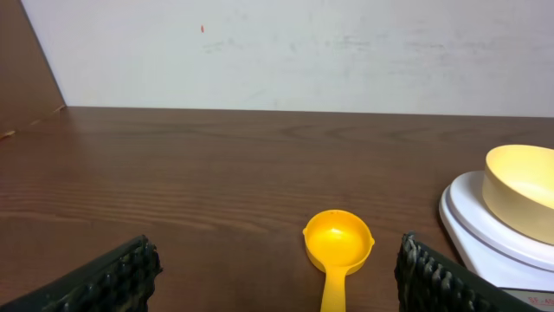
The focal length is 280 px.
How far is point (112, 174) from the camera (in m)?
0.419
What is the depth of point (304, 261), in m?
0.287
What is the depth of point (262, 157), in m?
0.457
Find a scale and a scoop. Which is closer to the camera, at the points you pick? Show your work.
Scale: at (508, 258), depth ≈ 25.8 cm
Scoop: at (339, 241), depth ≈ 29.5 cm
Depths: 25.8 < 29.5
Answer: scale
